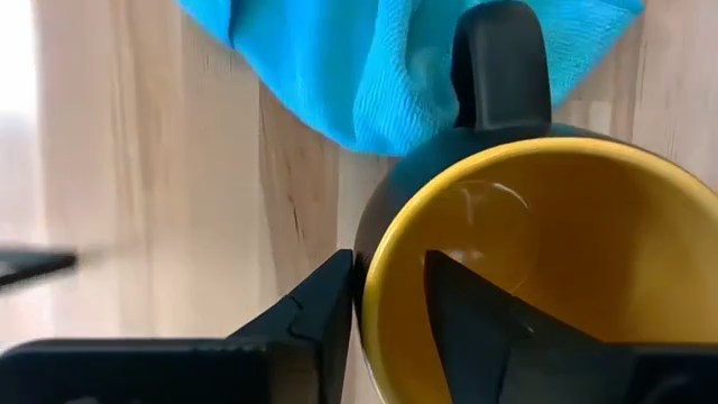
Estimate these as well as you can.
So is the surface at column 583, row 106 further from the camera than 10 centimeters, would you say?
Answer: yes
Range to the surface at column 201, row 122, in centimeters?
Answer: 20.2 centimeters
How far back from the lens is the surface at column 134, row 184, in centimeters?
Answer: 21.0 centimeters
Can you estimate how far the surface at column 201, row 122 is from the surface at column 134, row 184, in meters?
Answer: 0.055 meters
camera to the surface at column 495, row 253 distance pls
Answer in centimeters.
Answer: 15.1 centimeters
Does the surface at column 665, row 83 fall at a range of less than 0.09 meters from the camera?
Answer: no
